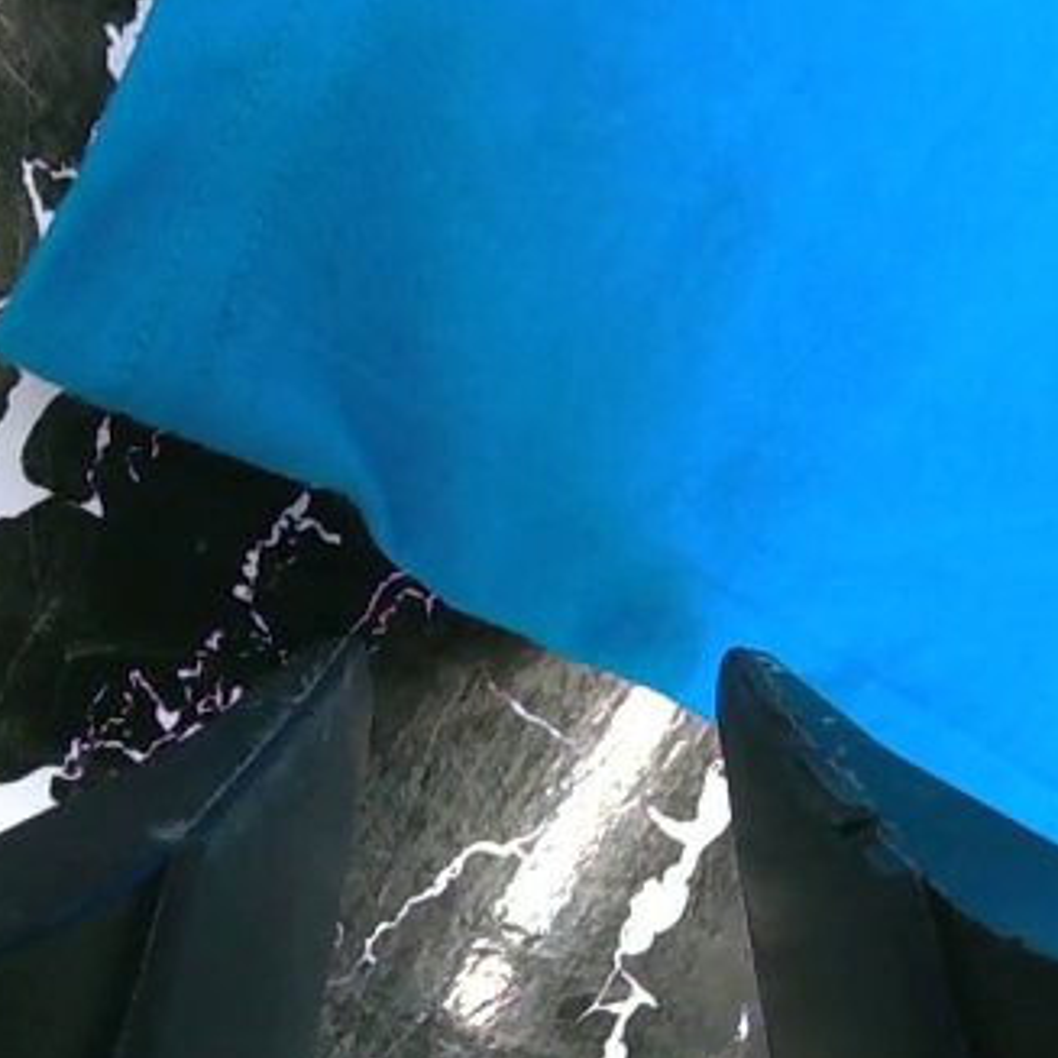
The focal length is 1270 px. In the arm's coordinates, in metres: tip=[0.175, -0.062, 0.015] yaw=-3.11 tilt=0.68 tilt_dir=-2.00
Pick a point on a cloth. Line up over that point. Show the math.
Cloth: at (939, 218)
Going straight down, the gripper lands at: (506, 650)
Gap right in the image ≈ 0.059 m
Gap up in the image ≈ 0.053 m
Image right, in the arm's axes = (cos(yaw), sin(yaw)) = (cos(-3.11), sin(-3.11)) = (-1.000, -0.032)
Image up, in the arm's axes = (-sin(yaw), cos(yaw)) = (0.032, -1.000)
Move = gap right × image right + gap up × image up = 0.059 × (-1.000, -0.032) + 0.053 × (0.032, -1.000) = (-0.057, -0.055) m
Goal = tip + move = (0.175, -0.062) + (-0.057, -0.055) = (0.118, -0.117) m
Length of the move = √((-0.057)² + (-0.055)²) = 0.079 m
Lined up already (within 0.02 m)? 0.079 ≥ 0.02, so no
